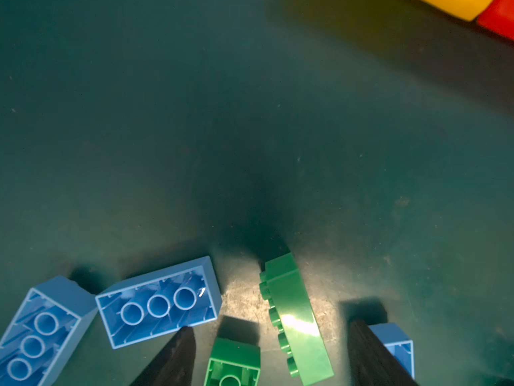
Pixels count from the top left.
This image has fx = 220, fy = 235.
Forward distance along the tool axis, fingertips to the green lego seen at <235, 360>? about 2.5 cm
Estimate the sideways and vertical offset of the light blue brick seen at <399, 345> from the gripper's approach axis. right 8.8 cm / down 5.4 cm
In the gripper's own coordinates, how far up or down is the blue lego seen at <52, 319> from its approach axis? down 3.3 cm
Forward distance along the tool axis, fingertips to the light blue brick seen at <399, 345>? about 2.9 cm
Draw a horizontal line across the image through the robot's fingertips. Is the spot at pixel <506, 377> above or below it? below
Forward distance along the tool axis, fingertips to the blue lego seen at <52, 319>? about 3.3 cm
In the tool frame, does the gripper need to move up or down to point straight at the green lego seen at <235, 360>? down
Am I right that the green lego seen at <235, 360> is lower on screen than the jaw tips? yes
